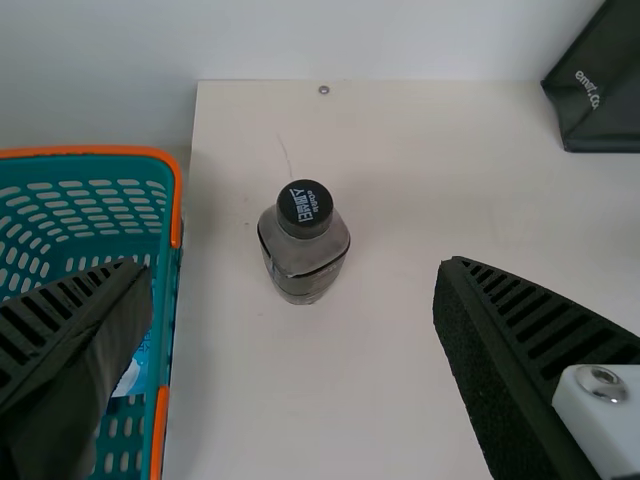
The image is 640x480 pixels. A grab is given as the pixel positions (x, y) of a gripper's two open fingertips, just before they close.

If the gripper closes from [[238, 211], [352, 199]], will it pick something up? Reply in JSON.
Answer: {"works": true}

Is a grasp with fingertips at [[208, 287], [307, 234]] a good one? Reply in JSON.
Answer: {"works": false, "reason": "finger_hits_object"}

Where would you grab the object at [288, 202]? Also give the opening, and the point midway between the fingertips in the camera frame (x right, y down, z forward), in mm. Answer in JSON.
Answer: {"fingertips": [[252, 242], [351, 204]], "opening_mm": 80, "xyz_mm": [-13, -8, 293]}

